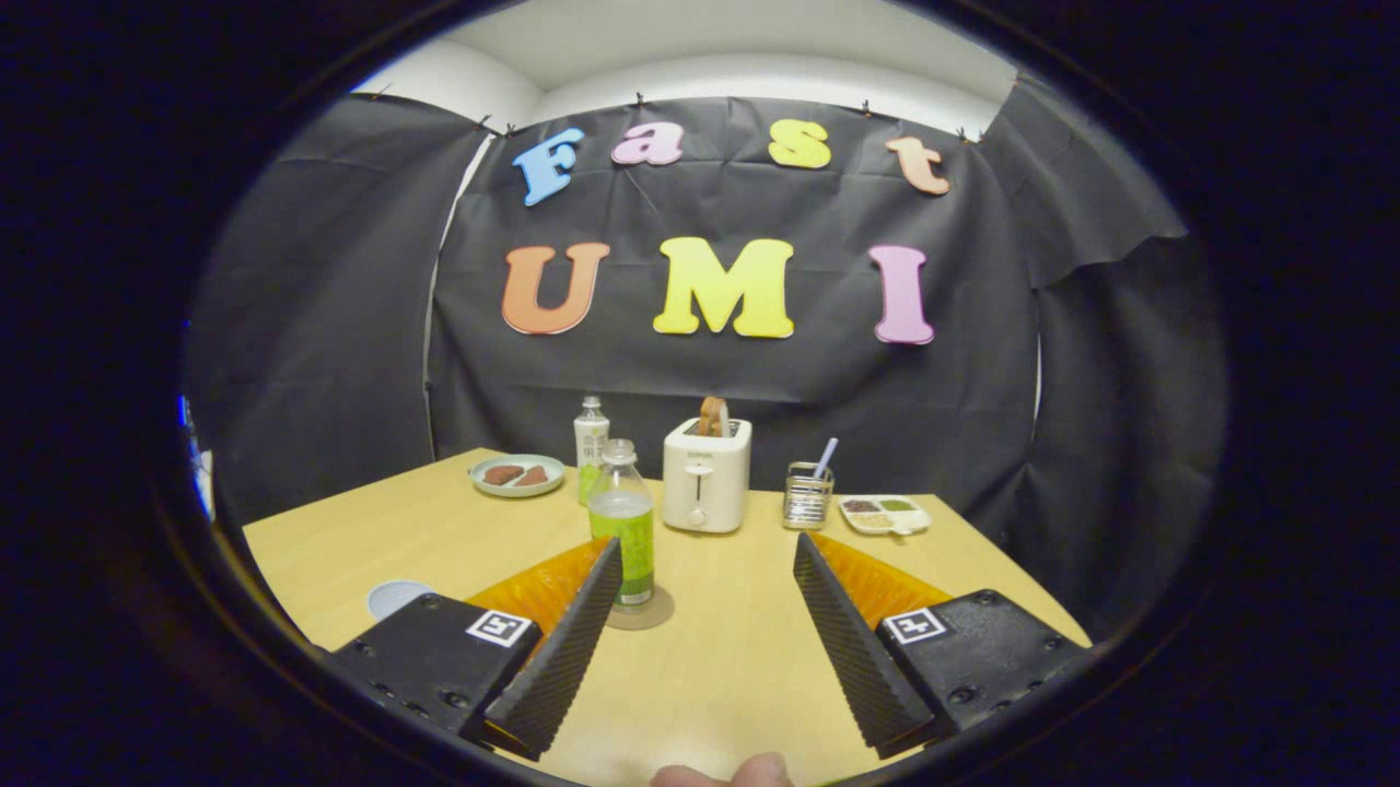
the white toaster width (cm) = 13.0
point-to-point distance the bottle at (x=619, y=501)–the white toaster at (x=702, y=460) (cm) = 23.3
